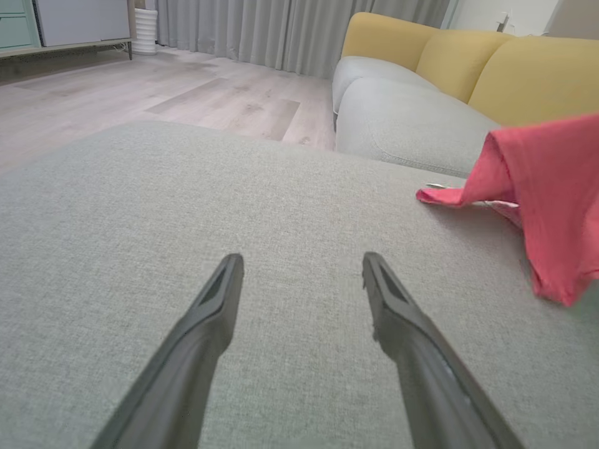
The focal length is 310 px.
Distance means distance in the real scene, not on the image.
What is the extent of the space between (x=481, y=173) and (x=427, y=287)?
0.131 m

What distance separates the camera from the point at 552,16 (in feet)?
4.783

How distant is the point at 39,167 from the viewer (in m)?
0.309

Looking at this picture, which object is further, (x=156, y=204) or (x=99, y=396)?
(x=156, y=204)

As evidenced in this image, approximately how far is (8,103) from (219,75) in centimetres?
157.7

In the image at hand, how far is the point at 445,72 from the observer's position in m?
1.846

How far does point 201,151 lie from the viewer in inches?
14.93

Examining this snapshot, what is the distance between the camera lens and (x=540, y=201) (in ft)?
0.840

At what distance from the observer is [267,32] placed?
3.300 meters

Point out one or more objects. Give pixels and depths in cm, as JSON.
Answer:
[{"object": "lifted garment", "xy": [576, 188], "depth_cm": 24.4}]

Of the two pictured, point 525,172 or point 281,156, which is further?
point 281,156

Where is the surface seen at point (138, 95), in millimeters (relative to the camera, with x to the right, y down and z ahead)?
(-923, -739, 1760)

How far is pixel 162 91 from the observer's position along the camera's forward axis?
191.3 centimetres

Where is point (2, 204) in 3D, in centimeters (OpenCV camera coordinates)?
(-24.9, -1.7, 24.8)

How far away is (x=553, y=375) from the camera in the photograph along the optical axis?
0.620 ft

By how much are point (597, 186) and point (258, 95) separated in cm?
228.5

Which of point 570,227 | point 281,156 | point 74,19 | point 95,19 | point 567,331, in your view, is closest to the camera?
point 567,331

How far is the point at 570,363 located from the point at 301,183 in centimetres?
27.3
